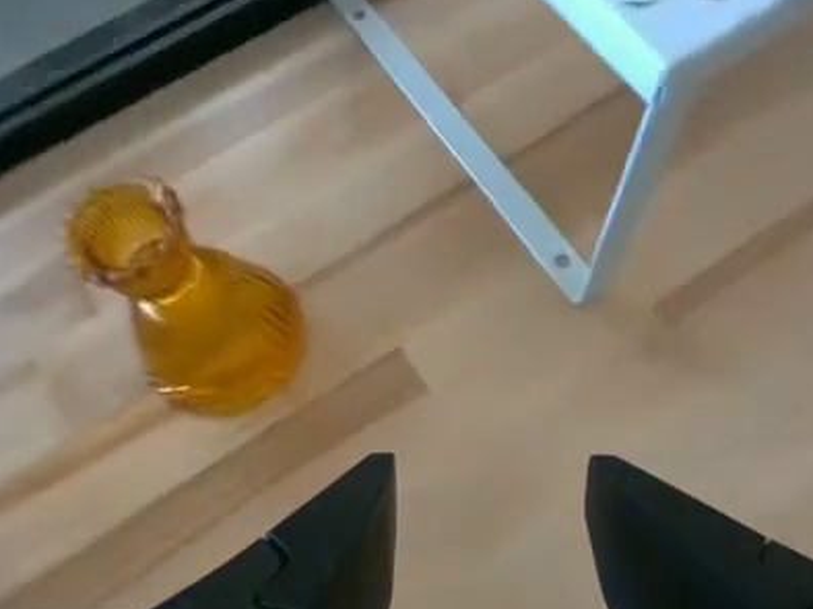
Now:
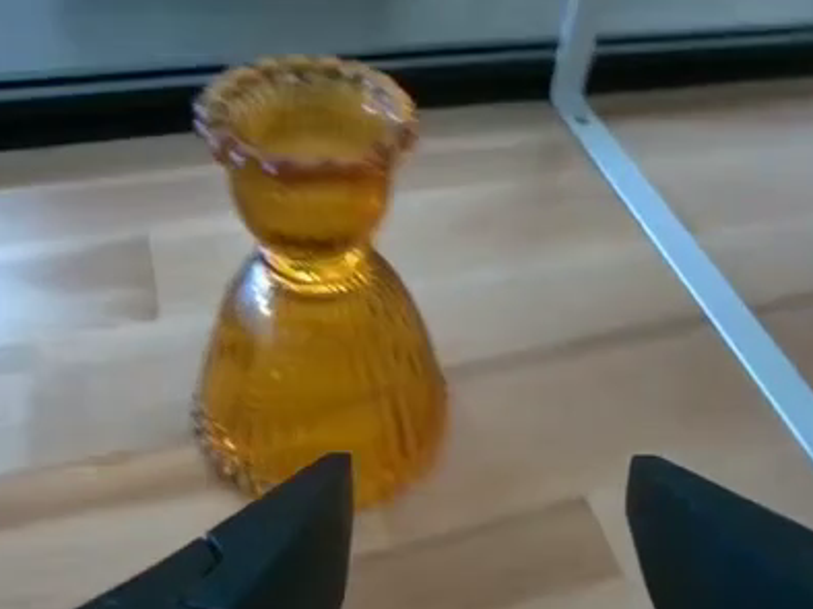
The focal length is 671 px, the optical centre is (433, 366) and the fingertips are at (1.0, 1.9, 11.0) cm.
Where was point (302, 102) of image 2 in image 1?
[116, 210]
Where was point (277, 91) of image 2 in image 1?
[100, 210]
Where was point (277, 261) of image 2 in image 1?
[152, 300]
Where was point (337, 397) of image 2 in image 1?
[226, 339]
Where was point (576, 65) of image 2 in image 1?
out of view
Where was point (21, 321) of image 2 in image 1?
[14, 344]
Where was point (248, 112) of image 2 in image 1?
[90, 240]
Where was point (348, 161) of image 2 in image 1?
[159, 235]
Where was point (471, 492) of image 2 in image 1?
[330, 364]
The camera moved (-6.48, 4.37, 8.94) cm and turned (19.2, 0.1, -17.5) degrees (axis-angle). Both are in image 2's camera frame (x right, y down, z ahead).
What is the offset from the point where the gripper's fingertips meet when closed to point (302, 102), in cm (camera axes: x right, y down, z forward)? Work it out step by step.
In image 1: (116, 210)
Lens distortion: small
With the camera's turn undone = (116, 210) rotated by (-19.2, -0.1, 17.5) degrees = (154, 350)
Disparity in y = 350 − 102 = 248 px
Pixels from centre = 350 − 366 = -16 px
Depth = (focal length × move down − pixels from centre × move ahead) ÷ disparity = (671 × 4.37 − (-16) × 8.94) ÷ 248 = (2932.27 − (-143.04)) ÷ 248 = 3075.31 ÷ 248 = 12.4 cm
Right of the camera = (x − centre x) × depth ÷ focal length = (302 − 433) × 12.4 ÷ 671 = -2.4 cm
Down from the camera = (y − centre y) × depth ÷ focal length = (102 − 366) × 12.4 ÷ 671 = -4.9 cm
Offset = (right, down, depth) − fingertips = (-2.4, -4.9, 12.4) − (1.0, 1.9, 11.0) = (-3.4, -6.8, 1.4) cm
Would closing now pinch that exact spot? no
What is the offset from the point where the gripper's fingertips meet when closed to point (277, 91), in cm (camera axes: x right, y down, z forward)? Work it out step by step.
In image 1: (100, 210)
Lens distortion: small
With the camera's turn undone = (100, 210) rotated by (-19.2, -0.1, 17.5) degrees = (139, 345)
Disparity in y = 345 − 91 = 254 px
Pixels from centre = 345 − 366 = -21 px
Depth = (focal length × move down − pixels from centre × move ahead) ÷ disparity = (671 × 4.37 − (-21) × 8.94) ÷ 254 = (2932.27 − (-187.74)) ÷ 254 = 3120.01 ÷ 254 = 12.3 cm
Right of the camera = (x − centre x) × depth ÷ focal length = (277 − 433) × 12.3 ÷ 671 = -2.9 cm
Down from the camera = (y − centre y) × depth ÷ focal length = (91 − 366) × 12.3 ÷ 671 = -5.0 cm
Offset = (right, down, depth) − fingertips = (-2.9, -5.0, 12.3) − (1.0, 1.9, 11.0) = (-3.9, -6.9, 1.3) cm
Would closing now pinch that exact spot? no
